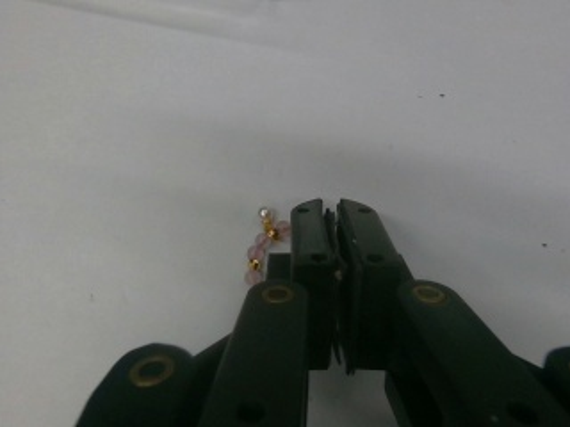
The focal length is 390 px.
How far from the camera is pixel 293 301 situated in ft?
0.227

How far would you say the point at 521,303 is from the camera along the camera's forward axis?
10.9 centimetres

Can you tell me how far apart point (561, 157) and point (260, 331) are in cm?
12.0

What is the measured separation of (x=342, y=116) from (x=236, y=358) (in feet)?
0.324

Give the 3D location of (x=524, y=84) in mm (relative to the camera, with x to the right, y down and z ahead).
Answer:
(86, -46, 136)

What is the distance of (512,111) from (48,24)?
0.588ft

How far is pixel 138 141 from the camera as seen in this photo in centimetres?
13.3

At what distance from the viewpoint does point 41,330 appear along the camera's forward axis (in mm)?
111

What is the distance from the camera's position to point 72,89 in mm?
142

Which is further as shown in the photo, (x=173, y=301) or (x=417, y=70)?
(x=417, y=70)

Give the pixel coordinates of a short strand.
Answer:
[262,242]

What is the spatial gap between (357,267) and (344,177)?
0.182ft

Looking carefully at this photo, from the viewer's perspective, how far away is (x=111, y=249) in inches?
4.69

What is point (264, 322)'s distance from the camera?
64 millimetres

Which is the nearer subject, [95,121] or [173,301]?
[173,301]

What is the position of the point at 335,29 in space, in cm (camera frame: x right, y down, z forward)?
(2.0, -7.1, 14.8)

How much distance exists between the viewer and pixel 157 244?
11.9cm
